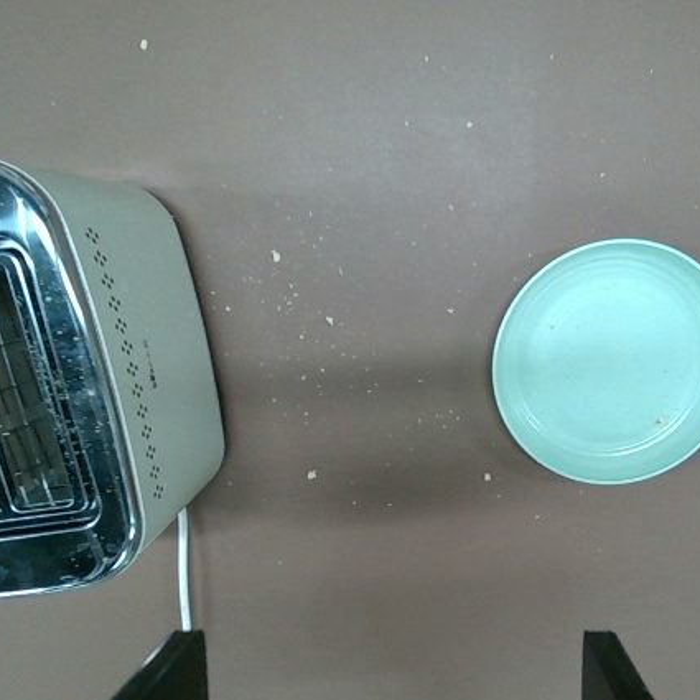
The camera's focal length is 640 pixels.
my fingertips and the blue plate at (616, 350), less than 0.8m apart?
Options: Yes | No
Yes

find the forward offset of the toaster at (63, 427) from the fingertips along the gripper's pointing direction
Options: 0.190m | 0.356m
0.190m

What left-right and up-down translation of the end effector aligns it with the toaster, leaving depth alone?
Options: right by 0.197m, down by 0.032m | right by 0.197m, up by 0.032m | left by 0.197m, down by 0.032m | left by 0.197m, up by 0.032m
left by 0.197m, up by 0.032m

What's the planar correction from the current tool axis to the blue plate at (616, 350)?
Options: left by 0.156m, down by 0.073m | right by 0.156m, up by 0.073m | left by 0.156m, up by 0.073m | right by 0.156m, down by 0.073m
right by 0.156m, up by 0.073m

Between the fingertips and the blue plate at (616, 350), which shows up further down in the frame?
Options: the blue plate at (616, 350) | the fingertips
the fingertips

